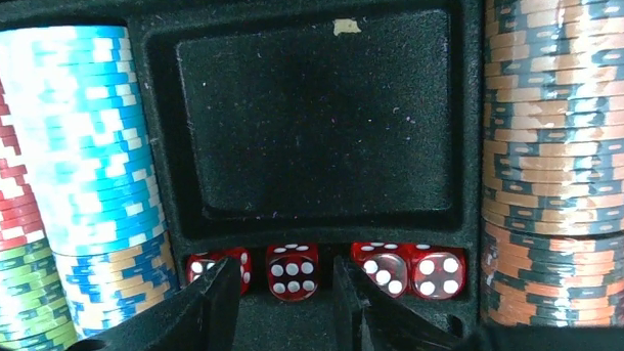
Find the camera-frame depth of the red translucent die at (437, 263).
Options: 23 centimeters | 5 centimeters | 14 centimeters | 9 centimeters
14 centimeters

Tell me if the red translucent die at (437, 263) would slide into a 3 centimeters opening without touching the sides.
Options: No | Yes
Yes

